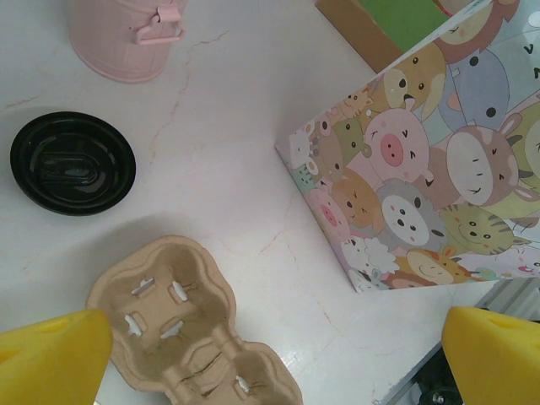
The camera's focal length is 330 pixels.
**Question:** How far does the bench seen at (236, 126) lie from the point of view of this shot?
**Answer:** 386 millimetres

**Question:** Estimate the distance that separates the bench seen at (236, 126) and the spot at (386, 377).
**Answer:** 351 millimetres

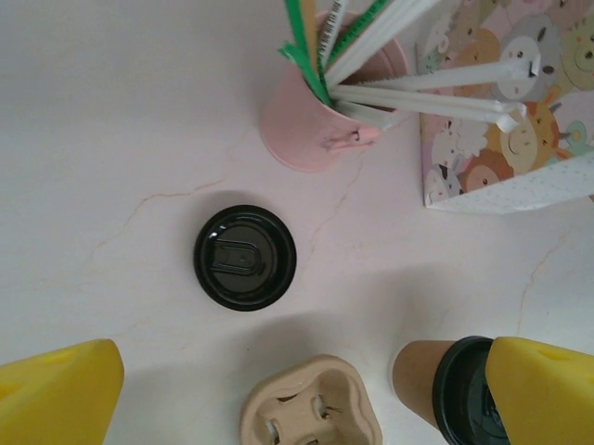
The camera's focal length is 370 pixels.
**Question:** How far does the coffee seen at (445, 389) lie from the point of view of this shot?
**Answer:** 269 millimetres

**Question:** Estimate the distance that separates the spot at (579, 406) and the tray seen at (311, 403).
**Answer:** 287 millimetres

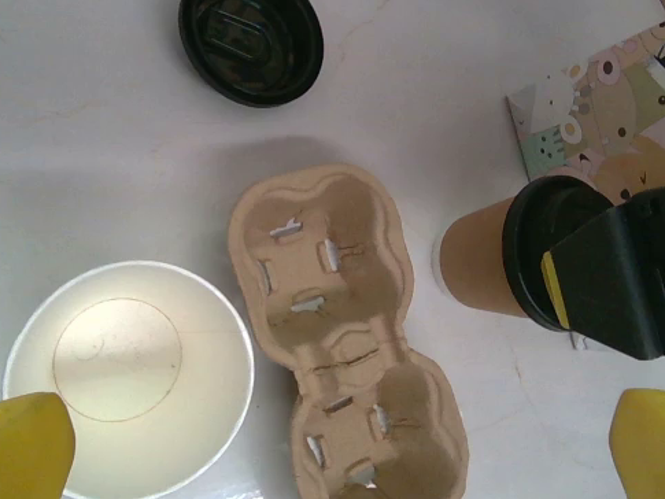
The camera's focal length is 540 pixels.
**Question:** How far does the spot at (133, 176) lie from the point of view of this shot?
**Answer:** 292 millimetres

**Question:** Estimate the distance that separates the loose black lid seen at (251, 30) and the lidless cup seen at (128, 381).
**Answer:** 213 millimetres

